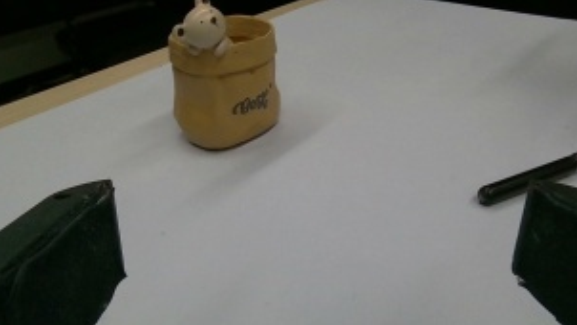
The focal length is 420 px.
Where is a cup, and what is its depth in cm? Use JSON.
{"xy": [226, 81], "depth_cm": 28.3}
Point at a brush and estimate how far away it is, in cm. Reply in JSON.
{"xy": [568, 163], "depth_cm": 26.6}
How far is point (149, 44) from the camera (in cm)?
116.4
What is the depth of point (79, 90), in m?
0.458
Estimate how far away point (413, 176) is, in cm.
27.8
